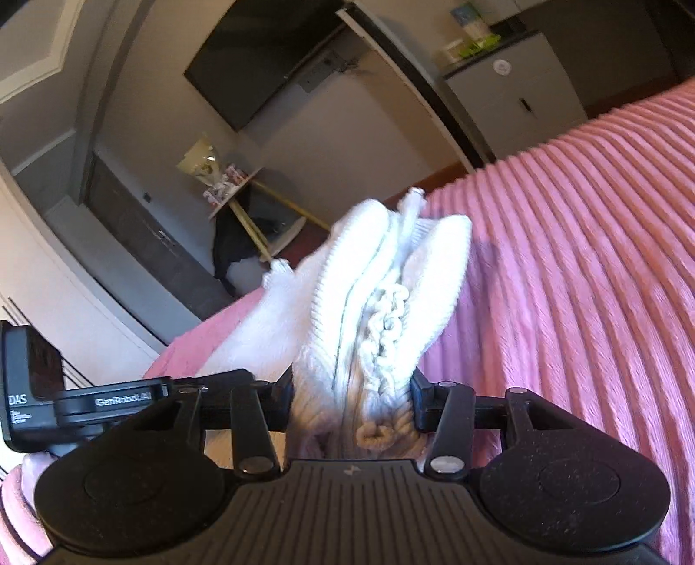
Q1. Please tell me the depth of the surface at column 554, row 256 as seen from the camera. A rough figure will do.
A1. 15 centimetres

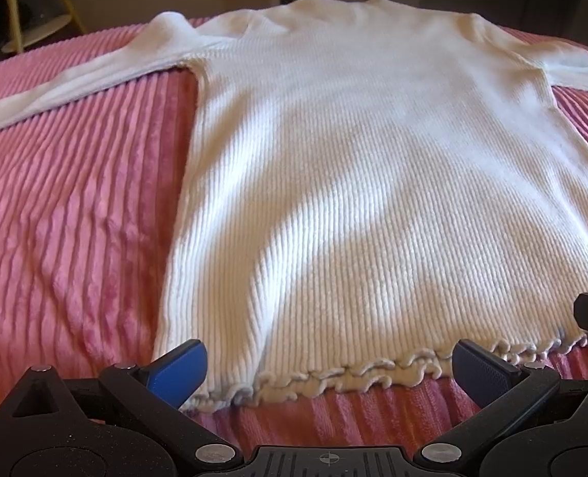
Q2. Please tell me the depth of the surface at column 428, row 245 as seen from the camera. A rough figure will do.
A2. 24 centimetres

